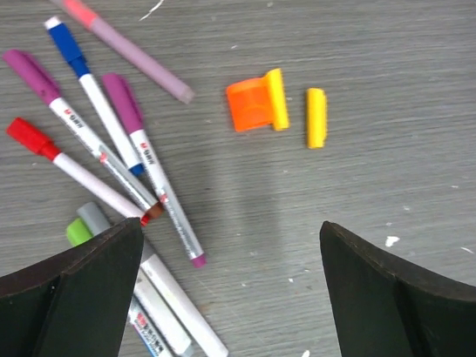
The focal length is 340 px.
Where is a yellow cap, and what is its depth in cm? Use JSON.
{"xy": [317, 105], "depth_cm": 23.9}
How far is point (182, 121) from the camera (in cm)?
23.7
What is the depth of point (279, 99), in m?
0.24
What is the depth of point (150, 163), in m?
0.22
